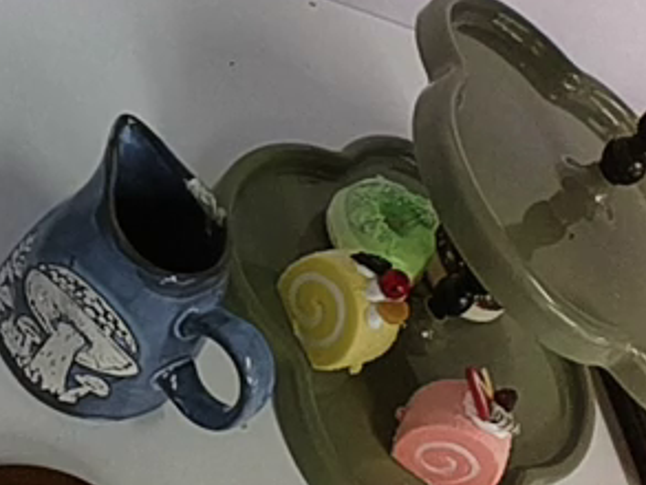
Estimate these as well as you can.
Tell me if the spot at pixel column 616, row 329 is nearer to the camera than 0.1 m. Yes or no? No.
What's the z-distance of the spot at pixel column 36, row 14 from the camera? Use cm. About 41.5 cm.
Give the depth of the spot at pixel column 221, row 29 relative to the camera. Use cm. About 50.8 cm.
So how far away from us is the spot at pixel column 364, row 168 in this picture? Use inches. About 18.9 in.
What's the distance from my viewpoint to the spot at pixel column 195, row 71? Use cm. About 46.6 cm.
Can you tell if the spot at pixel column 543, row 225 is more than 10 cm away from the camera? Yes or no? Yes.
